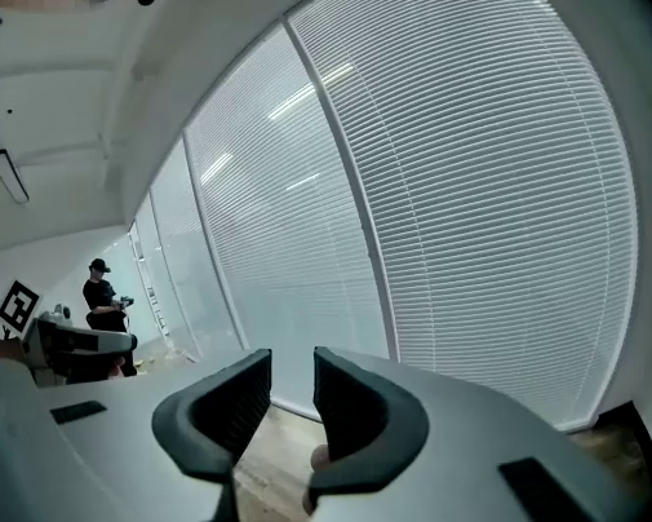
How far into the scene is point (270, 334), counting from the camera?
I'd say 121.1 cm.
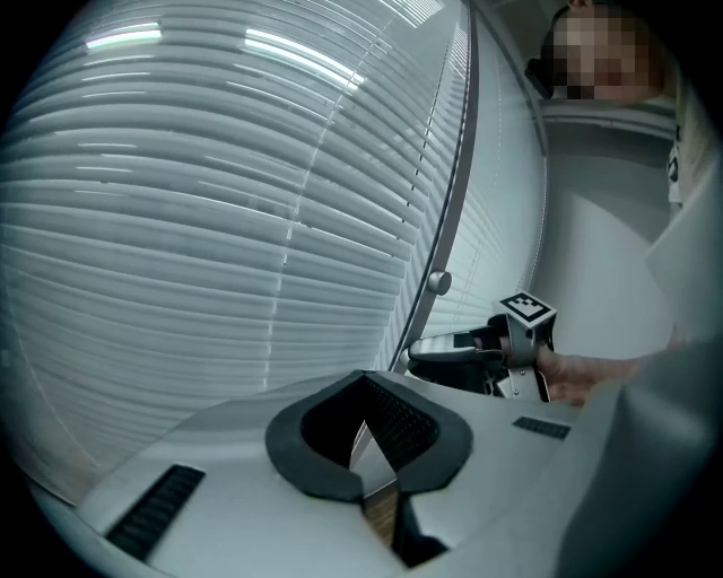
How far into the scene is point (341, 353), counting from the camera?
I'd say 21.7 cm.
